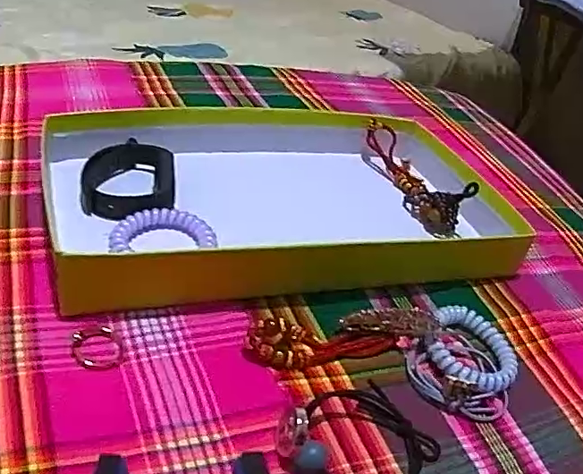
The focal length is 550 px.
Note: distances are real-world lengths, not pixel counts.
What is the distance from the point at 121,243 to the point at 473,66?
110.6 cm

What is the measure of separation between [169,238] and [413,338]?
0.134 meters

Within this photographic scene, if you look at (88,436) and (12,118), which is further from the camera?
(12,118)

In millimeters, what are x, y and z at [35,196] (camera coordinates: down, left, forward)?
(-27, 146, 293)

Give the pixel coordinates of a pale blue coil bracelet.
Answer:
[466,352]

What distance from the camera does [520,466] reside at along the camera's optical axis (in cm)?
21.7

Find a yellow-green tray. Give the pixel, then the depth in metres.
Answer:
(274, 275), 0.253 metres

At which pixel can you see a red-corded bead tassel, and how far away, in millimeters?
(422, 184), 387 millimeters

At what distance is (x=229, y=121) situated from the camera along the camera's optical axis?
0.367 meters

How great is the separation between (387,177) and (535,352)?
0.558 feet

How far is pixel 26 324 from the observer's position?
21.3 cm

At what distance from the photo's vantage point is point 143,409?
19.6cm

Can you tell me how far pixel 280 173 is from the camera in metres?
0.369

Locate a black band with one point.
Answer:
(127, 179)

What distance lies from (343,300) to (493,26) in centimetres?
135.9

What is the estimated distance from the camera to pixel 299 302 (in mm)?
269

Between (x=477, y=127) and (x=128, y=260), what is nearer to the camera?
(x=128, y=260)

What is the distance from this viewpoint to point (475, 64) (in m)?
1.169

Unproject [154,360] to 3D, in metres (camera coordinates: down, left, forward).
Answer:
(0.051, 0.056, 0.217)

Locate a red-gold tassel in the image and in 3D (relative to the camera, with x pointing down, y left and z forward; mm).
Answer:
(309, 341), at (46, -9, 241)

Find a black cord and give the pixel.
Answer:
[364,439]

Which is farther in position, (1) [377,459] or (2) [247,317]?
(2) [247,317]

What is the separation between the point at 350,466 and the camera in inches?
7.76
